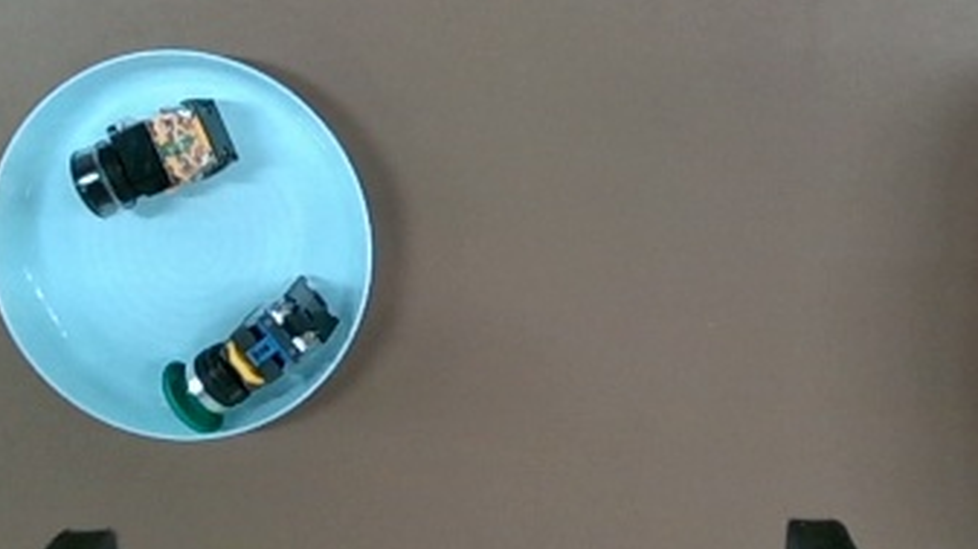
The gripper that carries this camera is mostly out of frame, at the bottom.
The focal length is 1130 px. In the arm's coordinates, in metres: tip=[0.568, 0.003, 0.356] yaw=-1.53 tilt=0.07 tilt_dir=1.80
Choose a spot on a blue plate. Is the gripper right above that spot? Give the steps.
Blue plate: pixel (111, 297)
Going straight down, the gripper lands at: (566, 173)
Offset right in the image: about -0.222 m
Offset up in the image: about -0.059 m
Image right, in the arm's axes = (cos(yaw), sin(yaw)) = (cos(-1.53), sin(-1.53)) = (0.041, -0.999)
Image up, in the arm's axes = (-sin(yaw), cos(yaw)) = (0.999, 0.041)
Move = offset right * image right + offset up * image up = -0.222 * (0.041, -0.999) + (-0.059) * (0.999, 0.041) = (-0.068, 0.219) m
Target = tip + move = (0.568, 0.003) + (-0.068, 0.219) = (0.500, 0.222) m
Distance to move = sqrt((-0.068)^2 + 0.219^2) = 0.229 m
Lined up (within 0.02 m)? 0.229 >= 0.02, so no
